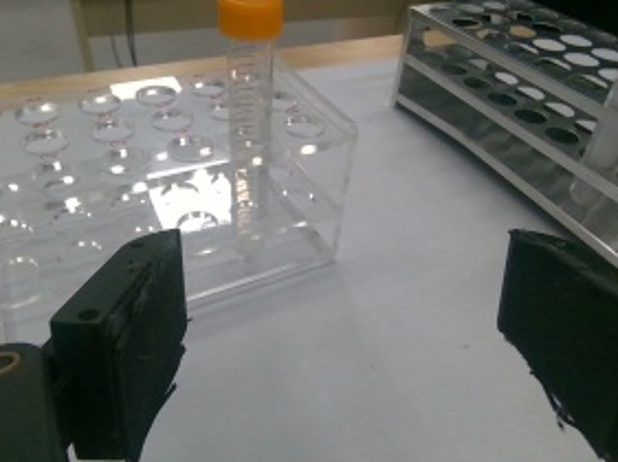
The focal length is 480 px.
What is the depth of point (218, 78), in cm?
22.5
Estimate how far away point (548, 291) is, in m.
0.09
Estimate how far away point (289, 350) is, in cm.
19.9
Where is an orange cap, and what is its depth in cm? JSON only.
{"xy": [251, 14], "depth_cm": 14.8}
